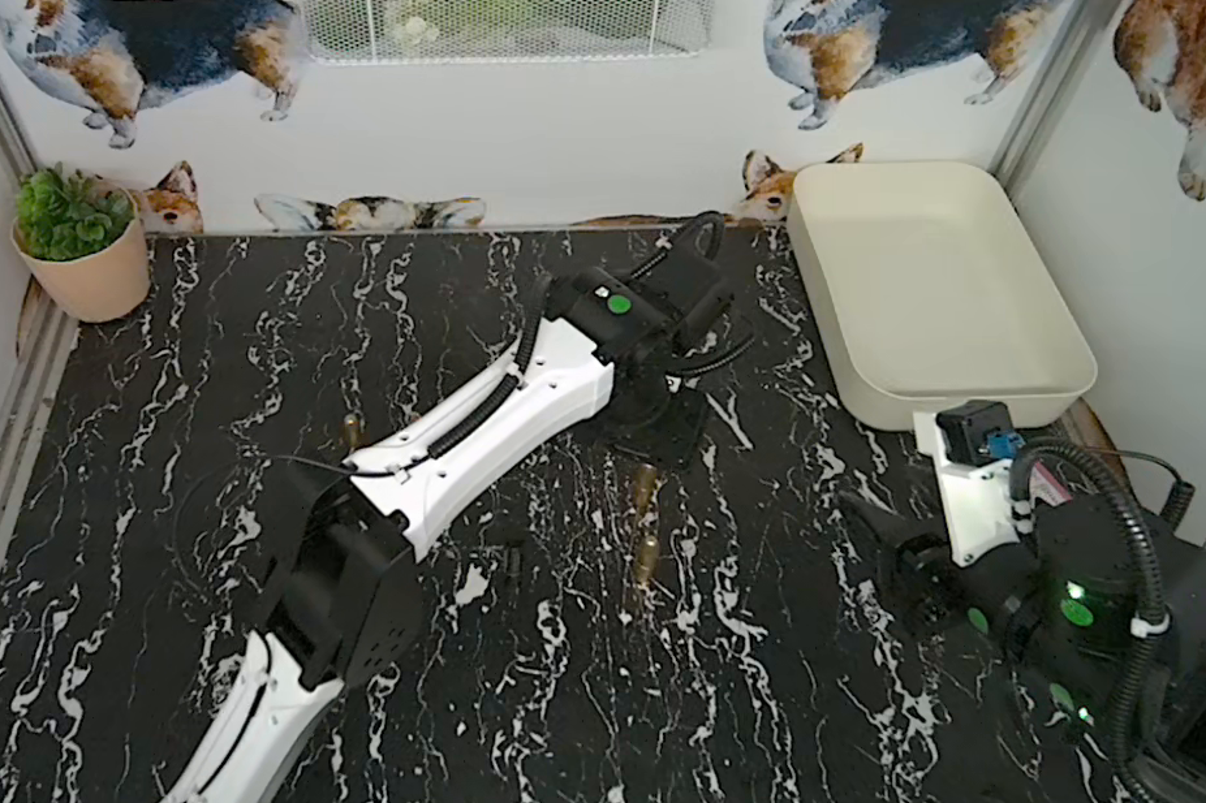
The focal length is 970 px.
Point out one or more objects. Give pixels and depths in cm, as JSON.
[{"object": "potted green plant", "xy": [81, 232], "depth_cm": 105.5}]
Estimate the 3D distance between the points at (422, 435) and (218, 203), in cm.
77.2
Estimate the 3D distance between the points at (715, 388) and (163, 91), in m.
0.709
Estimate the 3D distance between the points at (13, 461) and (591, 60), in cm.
74.4
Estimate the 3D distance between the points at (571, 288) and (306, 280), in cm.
61.0
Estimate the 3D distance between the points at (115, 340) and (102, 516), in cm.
23.4
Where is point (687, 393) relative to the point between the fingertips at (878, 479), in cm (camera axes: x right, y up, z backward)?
-10.4, 4.9, -13.0
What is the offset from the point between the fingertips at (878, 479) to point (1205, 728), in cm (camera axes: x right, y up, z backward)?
6.8, -8.1, 21.1
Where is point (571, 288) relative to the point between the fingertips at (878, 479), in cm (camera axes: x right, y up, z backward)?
-21.2, 13.1, 1.1
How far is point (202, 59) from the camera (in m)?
1.080
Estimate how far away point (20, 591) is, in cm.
93.6
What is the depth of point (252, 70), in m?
1.095
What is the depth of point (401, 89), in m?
1.127
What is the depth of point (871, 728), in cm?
85.1
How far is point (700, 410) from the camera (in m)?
0.789
